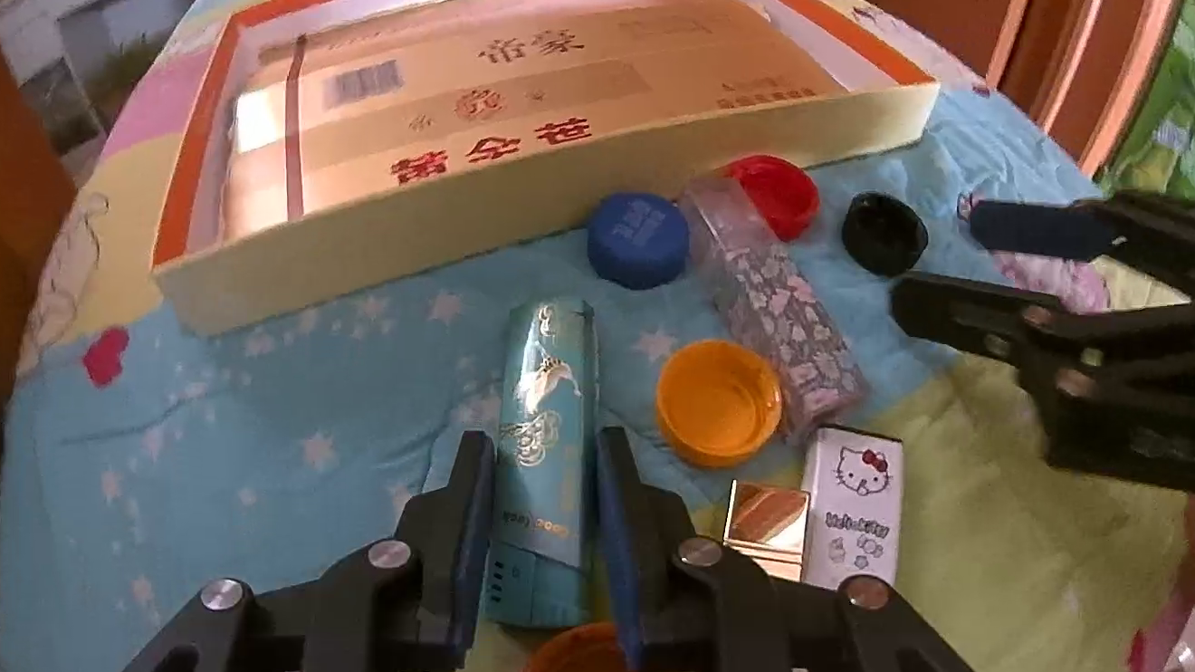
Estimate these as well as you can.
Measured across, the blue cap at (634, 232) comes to 29 mm.
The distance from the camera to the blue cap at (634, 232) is 152 mm.
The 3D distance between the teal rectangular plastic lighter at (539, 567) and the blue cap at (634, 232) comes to 92 mm.
